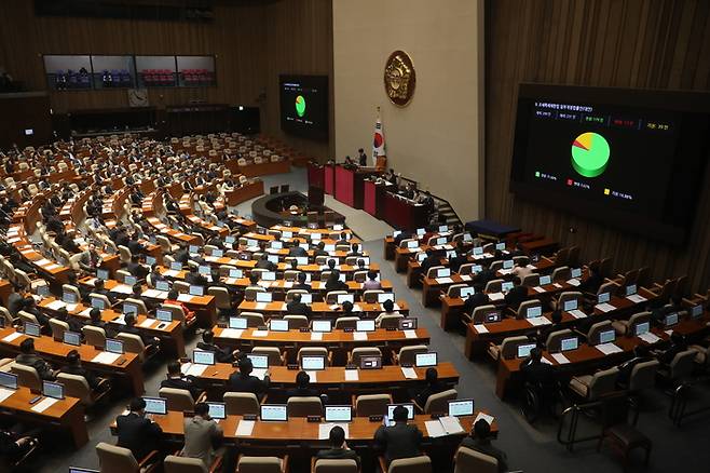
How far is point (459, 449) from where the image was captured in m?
5.89

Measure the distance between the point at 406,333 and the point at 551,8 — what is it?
10.3m

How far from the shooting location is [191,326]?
10.7 metres

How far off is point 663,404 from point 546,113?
28.2ft

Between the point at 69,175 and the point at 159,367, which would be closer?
the point at 159,367

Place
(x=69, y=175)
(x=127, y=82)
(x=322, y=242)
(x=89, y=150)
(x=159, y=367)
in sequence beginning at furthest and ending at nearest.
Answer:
(x=127, y=82), (x=89, y=150), (x=69, y=175), (x=322, y=242), (x=159, y=367)

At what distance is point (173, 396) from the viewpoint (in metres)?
7.06

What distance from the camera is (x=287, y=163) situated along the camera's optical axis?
28469 mm

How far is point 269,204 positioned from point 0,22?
65.4ft

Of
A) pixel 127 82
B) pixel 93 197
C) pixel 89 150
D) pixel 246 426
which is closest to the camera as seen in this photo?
pixel 246 426

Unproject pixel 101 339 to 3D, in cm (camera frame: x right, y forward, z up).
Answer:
(-436, 880, -178)

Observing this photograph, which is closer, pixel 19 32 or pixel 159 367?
pixel 159 367

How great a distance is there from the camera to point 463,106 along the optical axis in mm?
17203

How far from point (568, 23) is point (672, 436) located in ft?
34.7

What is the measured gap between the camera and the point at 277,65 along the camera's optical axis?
32281 mm

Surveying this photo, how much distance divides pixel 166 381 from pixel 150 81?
29.6 metres

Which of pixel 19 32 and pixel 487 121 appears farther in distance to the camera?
pixel 19 32

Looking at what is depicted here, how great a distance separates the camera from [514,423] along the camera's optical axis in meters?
7.91

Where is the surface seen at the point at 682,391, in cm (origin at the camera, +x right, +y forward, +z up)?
(473, 738, -224)

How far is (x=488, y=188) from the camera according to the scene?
56.5 ft

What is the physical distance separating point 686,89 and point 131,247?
539 inches

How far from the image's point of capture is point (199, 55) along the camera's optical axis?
33500 millimetres

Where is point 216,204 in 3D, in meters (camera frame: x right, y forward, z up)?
(-5.21, 19.20, 1.20)
